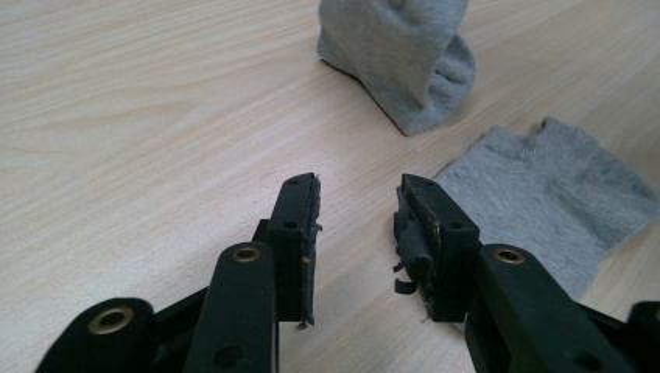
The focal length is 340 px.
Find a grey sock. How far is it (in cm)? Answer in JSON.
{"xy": [391, 42], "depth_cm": 15.4}
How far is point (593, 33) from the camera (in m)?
0.29
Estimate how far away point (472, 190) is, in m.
0.17
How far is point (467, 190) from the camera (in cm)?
16.6
